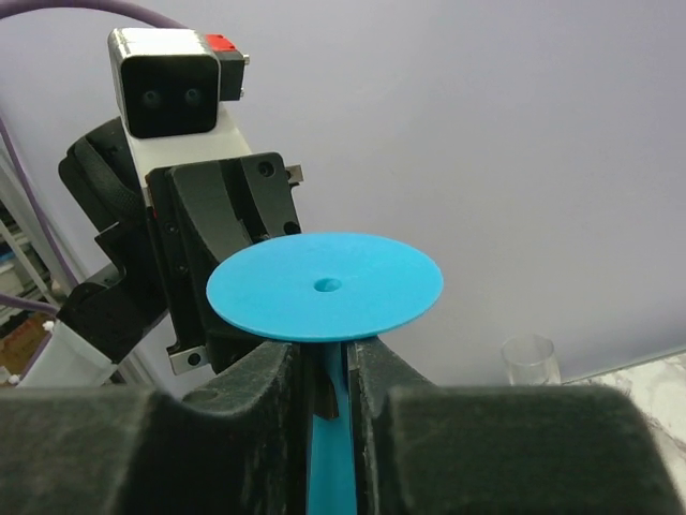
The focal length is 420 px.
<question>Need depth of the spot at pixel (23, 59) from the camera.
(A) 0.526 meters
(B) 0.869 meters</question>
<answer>(A)</answer>
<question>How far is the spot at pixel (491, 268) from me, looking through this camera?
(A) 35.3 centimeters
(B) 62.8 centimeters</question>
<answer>(B)</answer>
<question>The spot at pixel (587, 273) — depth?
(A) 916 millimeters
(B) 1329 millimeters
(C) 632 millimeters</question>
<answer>(C)</answer>
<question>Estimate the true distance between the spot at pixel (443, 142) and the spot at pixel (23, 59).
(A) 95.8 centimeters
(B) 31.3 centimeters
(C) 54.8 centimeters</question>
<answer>(C)</answer>
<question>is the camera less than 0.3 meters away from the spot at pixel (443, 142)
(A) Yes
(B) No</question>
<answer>(B)</answer>
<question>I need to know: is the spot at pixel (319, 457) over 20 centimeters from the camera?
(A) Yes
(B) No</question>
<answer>(B)</answer>
